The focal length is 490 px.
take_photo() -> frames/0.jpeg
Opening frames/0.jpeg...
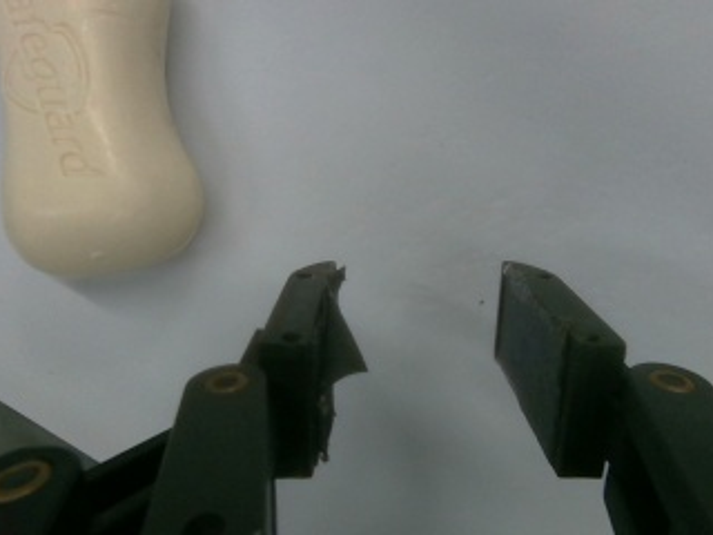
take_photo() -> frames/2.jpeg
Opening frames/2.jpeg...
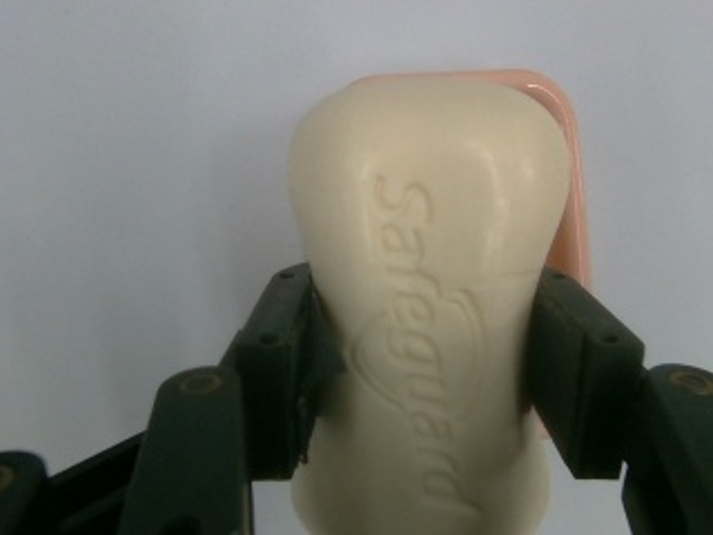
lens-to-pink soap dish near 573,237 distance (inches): 6.8
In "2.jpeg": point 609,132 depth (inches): 7.7
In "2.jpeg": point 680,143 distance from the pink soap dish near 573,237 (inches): 3.1
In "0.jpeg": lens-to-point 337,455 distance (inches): 5.8
